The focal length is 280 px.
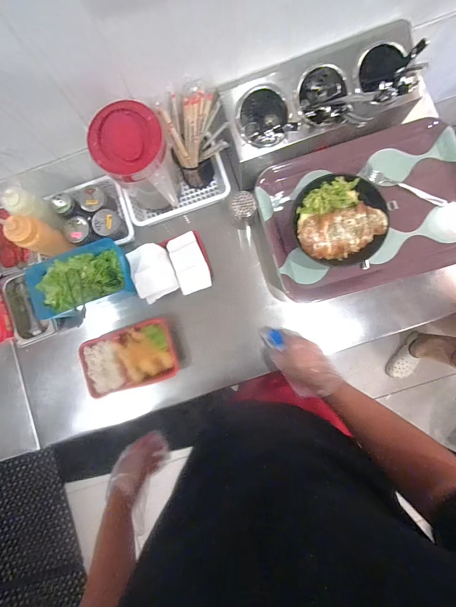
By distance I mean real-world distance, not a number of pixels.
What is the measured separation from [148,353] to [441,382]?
60.21 inches

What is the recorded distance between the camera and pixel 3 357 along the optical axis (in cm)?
85.6

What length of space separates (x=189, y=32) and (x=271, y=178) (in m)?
0.291

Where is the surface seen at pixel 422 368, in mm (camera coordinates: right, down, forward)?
(1004, 337, 1437)

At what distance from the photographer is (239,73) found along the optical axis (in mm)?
552

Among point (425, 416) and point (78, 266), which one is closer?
point (78, 266)

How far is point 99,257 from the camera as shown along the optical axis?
64.1 cm

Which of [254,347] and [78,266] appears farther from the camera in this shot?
[254,347]

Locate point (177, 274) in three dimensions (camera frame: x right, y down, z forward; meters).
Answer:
(-0.116, -0.067, 0.642)

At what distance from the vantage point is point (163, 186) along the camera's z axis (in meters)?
0.546

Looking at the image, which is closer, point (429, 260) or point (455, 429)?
point (429, 260)

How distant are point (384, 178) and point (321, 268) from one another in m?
0.240

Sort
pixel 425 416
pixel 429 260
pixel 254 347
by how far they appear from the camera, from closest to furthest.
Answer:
1. pixel 429 260
2. pixel 254 347
3. pixel 425 416

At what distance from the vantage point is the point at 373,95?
52.1 cm

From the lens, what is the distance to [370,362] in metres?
1.438

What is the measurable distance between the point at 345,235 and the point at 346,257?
1.80 inches

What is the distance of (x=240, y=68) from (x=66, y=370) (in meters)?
0.807

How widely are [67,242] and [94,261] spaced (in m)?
0.121

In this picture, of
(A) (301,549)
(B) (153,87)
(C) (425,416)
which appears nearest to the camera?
(B) (153,87)

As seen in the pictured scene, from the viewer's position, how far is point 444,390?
1.432m

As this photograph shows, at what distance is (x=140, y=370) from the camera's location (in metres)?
0.673

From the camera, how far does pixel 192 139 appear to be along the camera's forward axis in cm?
59.9

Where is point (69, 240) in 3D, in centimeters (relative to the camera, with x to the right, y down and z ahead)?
(-39.1, -15.6, 68.9)
